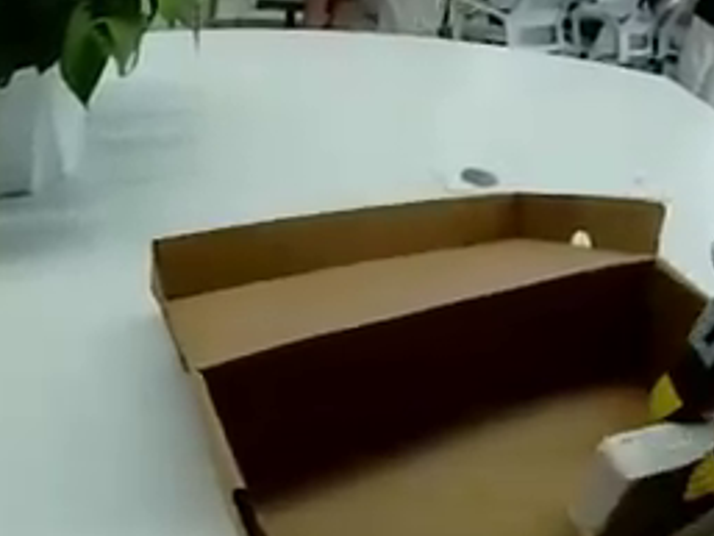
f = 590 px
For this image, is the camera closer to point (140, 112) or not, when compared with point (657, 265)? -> no
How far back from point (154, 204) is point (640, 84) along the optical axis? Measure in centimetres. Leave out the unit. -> 56.4
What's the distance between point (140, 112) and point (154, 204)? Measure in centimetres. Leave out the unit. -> 23.8
